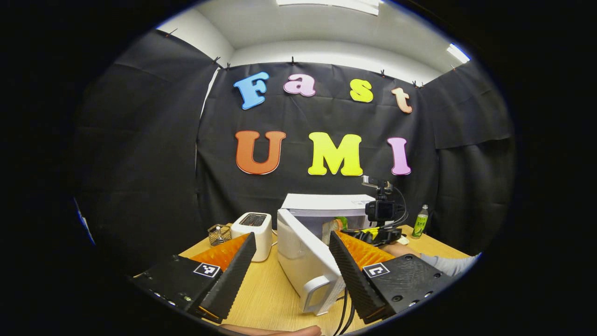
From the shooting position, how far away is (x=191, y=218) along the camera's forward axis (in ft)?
2.43

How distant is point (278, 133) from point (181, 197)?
763mm

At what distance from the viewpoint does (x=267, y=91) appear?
0.90 metres

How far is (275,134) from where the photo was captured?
2.924 ft

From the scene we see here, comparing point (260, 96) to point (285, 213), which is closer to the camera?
point (285, 213)

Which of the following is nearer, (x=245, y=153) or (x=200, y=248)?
(x=200, y=248)

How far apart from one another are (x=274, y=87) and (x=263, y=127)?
359 mm

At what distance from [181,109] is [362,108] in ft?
3.95

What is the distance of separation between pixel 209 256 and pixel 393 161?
105.1cm

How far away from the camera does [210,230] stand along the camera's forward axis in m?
0.48

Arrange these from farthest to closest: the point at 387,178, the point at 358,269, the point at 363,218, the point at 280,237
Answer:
the point at 387,178
the point at 363,218
the point at 280,237
the point at 358,269

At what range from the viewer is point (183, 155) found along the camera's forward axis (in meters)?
0.71

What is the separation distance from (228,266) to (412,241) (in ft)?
2.69

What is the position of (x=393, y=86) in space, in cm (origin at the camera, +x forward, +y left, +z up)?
(88.6, -82.9, 81.8)

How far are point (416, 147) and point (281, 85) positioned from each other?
1.13 meters

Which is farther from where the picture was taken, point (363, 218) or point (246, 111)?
point (246, 111)

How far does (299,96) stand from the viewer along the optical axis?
904 mm

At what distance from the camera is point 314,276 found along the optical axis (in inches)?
7.33

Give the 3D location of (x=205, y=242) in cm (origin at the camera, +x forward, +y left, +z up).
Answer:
(48.5, 39.6, -35.8)

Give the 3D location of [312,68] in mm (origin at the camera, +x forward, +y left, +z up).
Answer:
(900, -118, 898)

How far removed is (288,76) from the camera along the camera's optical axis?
90.1cm

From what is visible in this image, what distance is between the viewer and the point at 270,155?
2.880 feet

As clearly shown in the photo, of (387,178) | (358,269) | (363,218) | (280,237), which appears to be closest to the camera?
(358,269)
